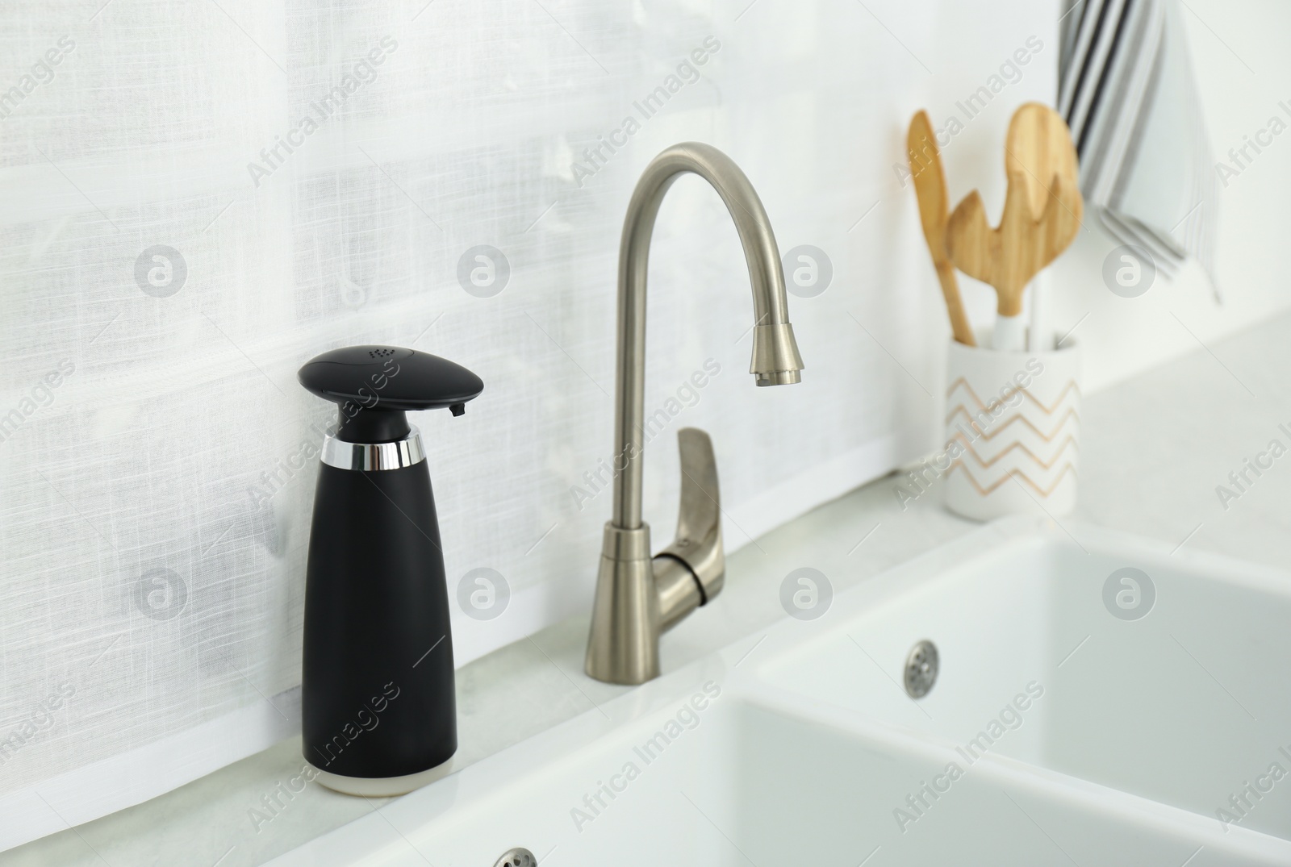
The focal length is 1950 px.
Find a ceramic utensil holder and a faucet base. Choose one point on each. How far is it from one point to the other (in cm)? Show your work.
Ceramic utensil holder: at (1013, 430), depth ≈ 125.2 cm
Faucet base: at (624, 610), depth ≈ 103.1 cm
Gap across the image ≈ 26.4 cm
Depth gap = 125.2 − 103.1 = 22.1 cm
Distance = √(gap across the image² + depth gap²) = √(26.4² + 22.1²) = 34.4 cm
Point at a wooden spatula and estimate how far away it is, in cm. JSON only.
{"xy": [1041, 164], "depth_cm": 127.8}
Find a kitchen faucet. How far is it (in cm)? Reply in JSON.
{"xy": [700, 514], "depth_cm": 108.4}
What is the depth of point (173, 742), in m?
0.92
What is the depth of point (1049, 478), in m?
1.26
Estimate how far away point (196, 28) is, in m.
0.88
